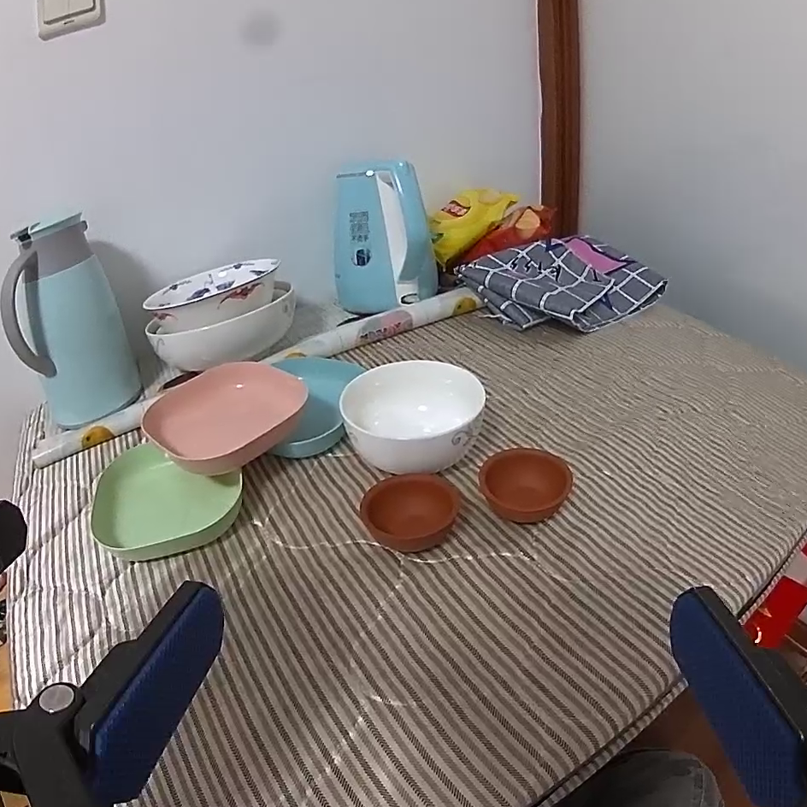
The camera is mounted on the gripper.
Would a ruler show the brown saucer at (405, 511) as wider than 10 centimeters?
No
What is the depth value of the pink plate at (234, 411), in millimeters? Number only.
466
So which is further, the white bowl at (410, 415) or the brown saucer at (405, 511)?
white bowl
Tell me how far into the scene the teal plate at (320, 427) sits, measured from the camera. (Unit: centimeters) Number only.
49.3
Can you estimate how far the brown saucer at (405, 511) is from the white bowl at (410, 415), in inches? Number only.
4.6
